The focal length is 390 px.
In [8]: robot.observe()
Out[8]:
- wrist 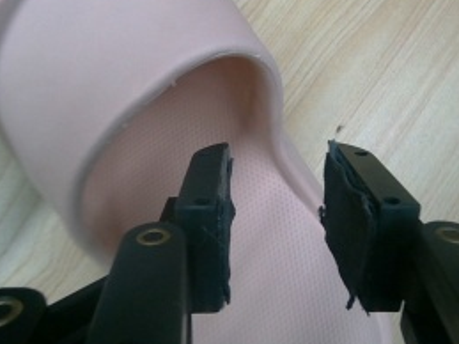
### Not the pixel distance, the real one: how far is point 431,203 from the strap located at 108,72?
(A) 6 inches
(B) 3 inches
A

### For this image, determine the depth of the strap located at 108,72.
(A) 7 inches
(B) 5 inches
B

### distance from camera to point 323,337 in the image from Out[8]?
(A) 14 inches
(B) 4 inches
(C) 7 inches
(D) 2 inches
C

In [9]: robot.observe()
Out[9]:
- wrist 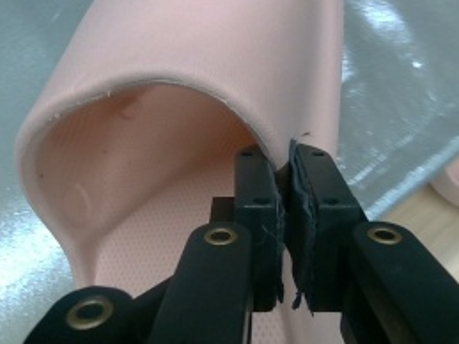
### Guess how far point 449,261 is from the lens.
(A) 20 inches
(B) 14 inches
B

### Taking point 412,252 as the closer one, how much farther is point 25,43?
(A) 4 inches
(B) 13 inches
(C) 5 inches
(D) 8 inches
B

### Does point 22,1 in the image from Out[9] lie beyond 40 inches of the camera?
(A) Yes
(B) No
B

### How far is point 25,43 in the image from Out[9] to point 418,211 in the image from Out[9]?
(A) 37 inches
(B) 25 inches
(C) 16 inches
C

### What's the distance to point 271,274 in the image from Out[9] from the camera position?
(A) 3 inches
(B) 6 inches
A

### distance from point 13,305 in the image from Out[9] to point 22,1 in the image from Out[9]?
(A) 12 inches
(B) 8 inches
A

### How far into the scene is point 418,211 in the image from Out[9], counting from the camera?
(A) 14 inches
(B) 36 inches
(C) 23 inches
A

